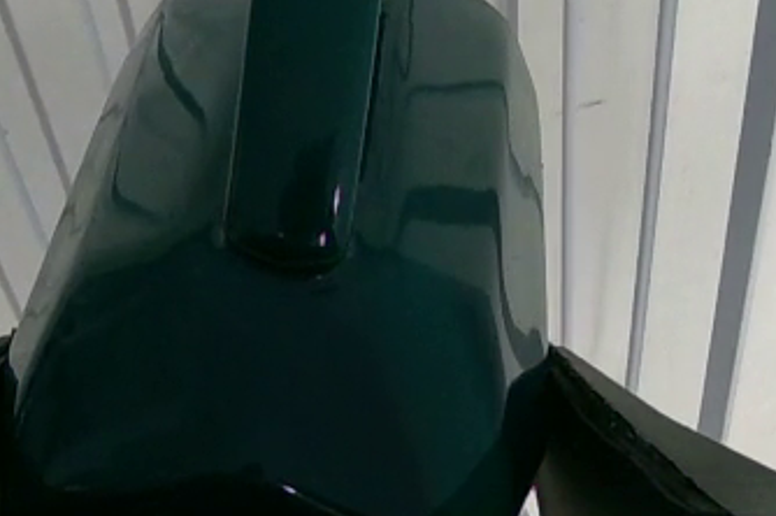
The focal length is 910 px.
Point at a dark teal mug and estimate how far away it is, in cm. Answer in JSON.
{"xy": [282, 345], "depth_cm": 10.2}
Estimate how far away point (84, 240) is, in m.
0.115
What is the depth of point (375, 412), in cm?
10.0
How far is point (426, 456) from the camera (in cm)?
10.0
